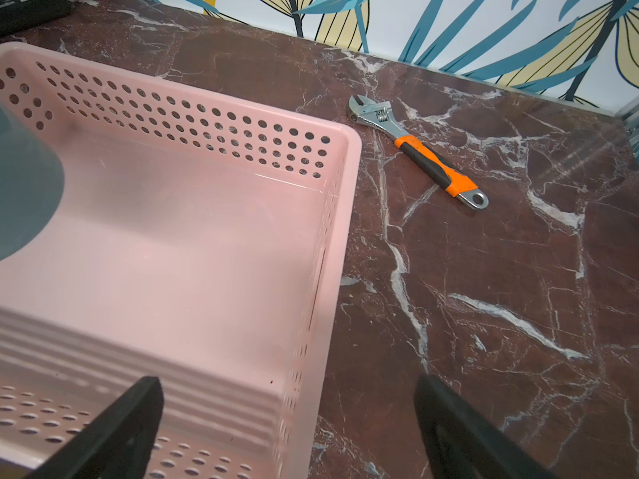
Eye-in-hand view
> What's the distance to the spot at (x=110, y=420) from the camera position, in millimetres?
~66 mm
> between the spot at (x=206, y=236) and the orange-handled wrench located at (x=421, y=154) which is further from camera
the orange-handled wrench located at (x=421, y=154)
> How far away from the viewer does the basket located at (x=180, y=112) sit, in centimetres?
~24.2 cm
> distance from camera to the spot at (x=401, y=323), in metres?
~0.263 m
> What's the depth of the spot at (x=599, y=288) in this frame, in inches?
~12.5 in
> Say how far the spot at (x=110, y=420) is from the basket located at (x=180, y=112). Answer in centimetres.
~25.0 cm
